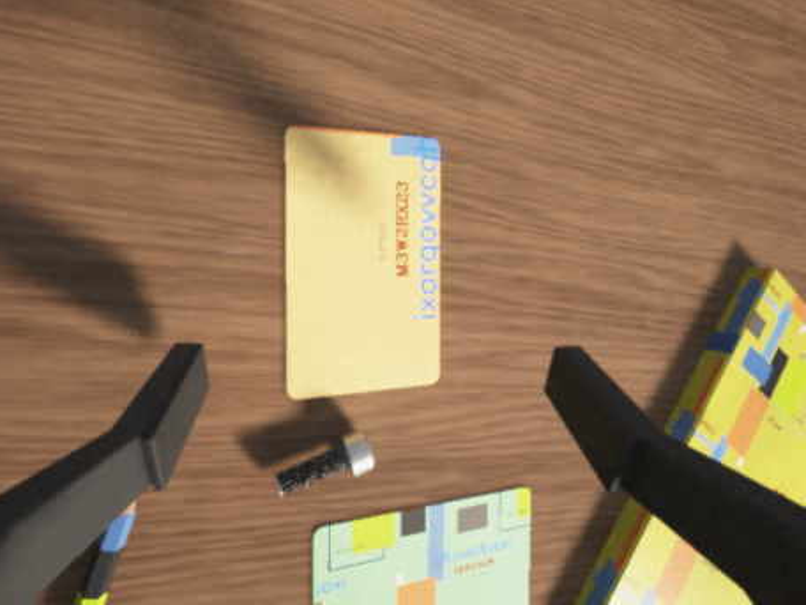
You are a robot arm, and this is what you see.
Looking at this photo, what's the depth of the card at [428, 554]?
15.1cm.

How much lateral travel brings the tool tip in line with the spot at [207, 71]?
Left 4.9cm.

I want to know the distance between the gripper fingertips and the book.
17.9cm.

Fingertips to the bolt: how far?
4.0cm.

